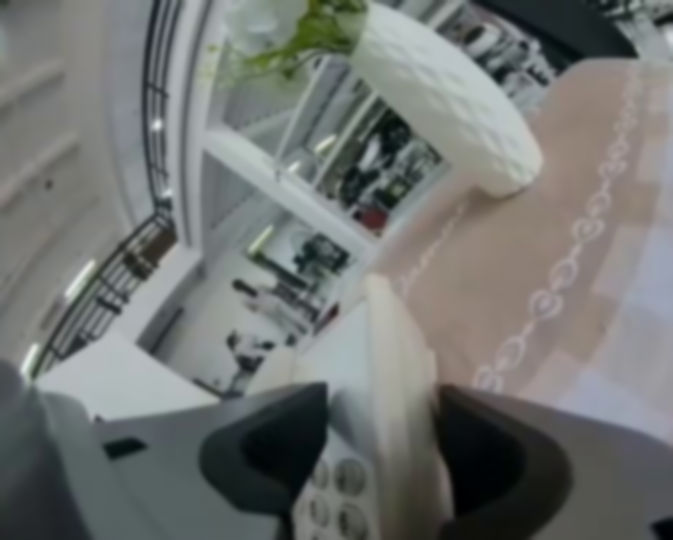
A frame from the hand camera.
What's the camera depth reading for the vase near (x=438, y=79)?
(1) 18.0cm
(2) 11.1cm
(2)

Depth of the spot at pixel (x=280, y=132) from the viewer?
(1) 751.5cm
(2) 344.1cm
(2)

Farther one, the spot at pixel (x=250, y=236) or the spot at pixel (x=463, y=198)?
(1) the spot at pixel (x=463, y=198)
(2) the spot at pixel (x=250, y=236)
(2)

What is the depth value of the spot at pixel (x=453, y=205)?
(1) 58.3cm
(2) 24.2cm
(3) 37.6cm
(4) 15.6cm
(2)

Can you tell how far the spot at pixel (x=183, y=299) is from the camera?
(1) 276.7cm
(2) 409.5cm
(2)

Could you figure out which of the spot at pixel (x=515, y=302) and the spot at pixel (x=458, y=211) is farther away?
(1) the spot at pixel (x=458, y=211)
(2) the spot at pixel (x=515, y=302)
(1)

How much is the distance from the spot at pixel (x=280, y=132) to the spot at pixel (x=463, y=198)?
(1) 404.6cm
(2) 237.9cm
(1)

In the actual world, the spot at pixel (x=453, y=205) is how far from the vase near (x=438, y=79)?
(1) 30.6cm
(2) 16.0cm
(2)

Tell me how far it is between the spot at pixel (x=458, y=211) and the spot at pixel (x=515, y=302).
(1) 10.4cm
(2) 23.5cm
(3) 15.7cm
(3)

